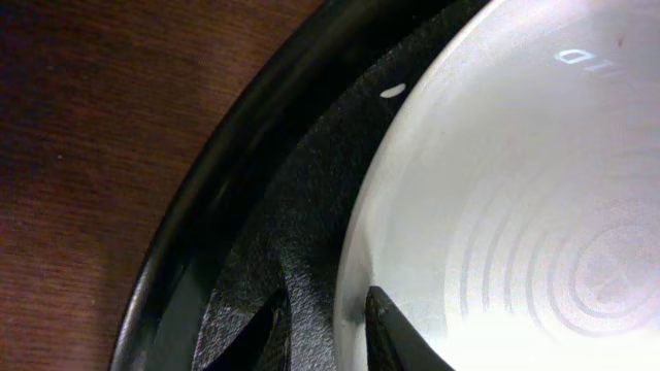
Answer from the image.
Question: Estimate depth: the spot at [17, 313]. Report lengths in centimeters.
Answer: Depth: 9.4 cm.

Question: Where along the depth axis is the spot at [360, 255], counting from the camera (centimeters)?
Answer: It's roughly 9.6 cm from the lens.

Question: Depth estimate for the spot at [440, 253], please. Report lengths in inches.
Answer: Roughly 3.9 in from the viewpoint.

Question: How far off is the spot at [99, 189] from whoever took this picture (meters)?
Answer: I'd say 0.090 m.

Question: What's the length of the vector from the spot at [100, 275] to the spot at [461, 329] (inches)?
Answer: 4.3 in

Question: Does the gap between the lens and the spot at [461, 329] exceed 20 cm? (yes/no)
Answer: no

